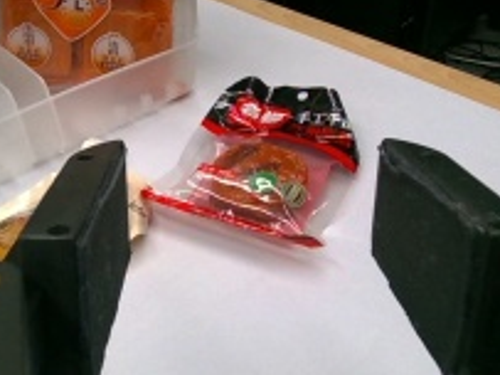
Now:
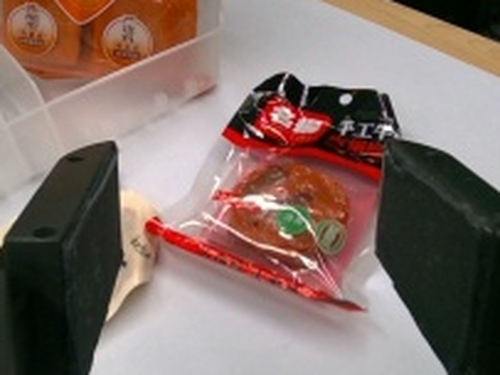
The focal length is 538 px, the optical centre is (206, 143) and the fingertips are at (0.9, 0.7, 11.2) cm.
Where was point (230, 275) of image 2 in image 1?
[211, 226]
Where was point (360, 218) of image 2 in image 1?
[318, 182]
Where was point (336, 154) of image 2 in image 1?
[296, 136]
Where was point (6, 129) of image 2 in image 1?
[18, 116]
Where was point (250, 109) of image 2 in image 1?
[223, 105]
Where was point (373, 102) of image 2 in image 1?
[324, 97]
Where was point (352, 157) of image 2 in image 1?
[310, 138]
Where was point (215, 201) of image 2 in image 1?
[197, 172]
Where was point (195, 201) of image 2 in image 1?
[181, 173]
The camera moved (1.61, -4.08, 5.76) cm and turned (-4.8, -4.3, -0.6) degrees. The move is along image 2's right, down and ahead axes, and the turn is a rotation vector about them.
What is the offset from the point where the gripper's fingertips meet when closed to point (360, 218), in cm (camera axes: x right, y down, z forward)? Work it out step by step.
Same point in image 1: (318, 182)
Lens distortion: small
Corrected for the turn = (318, 182) rotated by (4.8, 4.3, 0.6) degrees = (360, 139)
Disparity in y = 139 − 218 = -79 px
Pixels from centre = 139 − 143 = -4 px
Depth = (focal length × move down − pixels from centre × move ahead) ÷ disparity = (538 × (-4.08) − (-4) × 5.76) ÷ (-79) = (-2195.04 − (-23.04)) ÷ (-79) = -2172 ÷ (-79) = 27.5 cm
Right of the camera = (x − centre x) × depth ÷ focal length = (360 − 206) × 27.5 ÷ 538 = 7.9 cm
Down from the camera = (y − centre y) × depth ÷ focal length = (218 − 143) × 27.5 ÷ 538 = 3.8 cm
From the fingertips = (right, down, depth) − fingertips = (7.9, 3.8, 27.5) − (0.9, 0.7, 11.2) = (7.0, 3.1, 16.3) cm
Between the fingers? no
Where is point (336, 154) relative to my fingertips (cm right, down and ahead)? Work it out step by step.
Same point in image 1: (296, 136)
Lens distortion: small
Corrected for the turn = (296, 136) rotated by (4.8, 4.3, 0.6) degrees = (339, 91)
Disparity in y = 91 − 154 = -63 px
Pixels from centre = 91 − 143 = -52 px
Depth = (focal length × move down − pixels from centre × move ahead) ÷ disparity = (538 × (-4.08) − (-52) × 5.76) ÷ (-63) = (-2195.04 − (-299.52)) ÷ (-63) = -1895.52 ÷ (-63) = 30.1 cm
Right of the camera = (x − centre x) × depth ÷ focal length = (336 − 206) × 30.1 ÷ 538 = 7.3 cm
Down from the camera = (y − centre y) × depth ÷ focal length = (154 − 143) × 30.1 ÷ 538 = 0.6 cm
From the fingertips = (right, down, depth) − fingertips = (7.3, 0.6, 30.1) − (0.9, 0.7, 11.2) = (6.4, -0.1, 18.9) cm
Between the fingers? no
